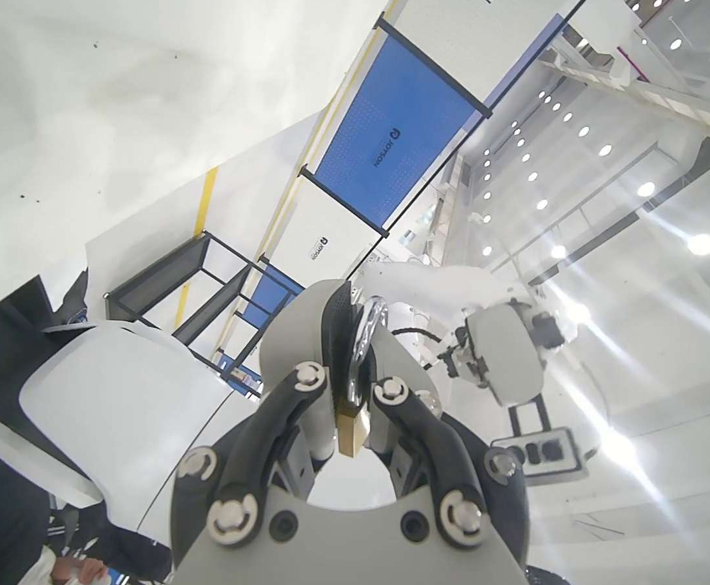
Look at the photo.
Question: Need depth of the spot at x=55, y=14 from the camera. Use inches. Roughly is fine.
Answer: 5 in

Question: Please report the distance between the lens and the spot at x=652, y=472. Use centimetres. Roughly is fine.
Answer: 506 cm

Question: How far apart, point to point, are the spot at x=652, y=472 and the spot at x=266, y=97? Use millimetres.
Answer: 8024 mm

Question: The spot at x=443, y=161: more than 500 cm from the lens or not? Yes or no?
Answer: No

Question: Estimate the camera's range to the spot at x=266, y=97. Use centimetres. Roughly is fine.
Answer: 36 cm

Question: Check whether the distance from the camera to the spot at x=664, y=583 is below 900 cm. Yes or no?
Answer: Yes

